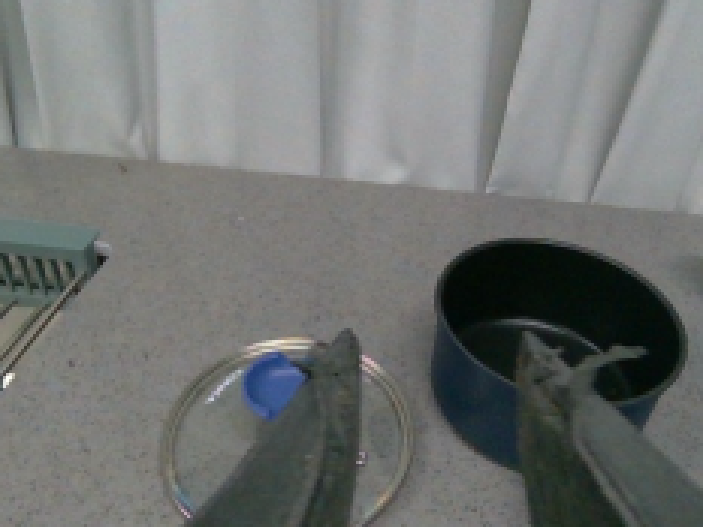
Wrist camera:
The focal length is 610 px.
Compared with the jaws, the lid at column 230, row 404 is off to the left.
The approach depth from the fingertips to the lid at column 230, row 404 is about 24.1 centimetres.
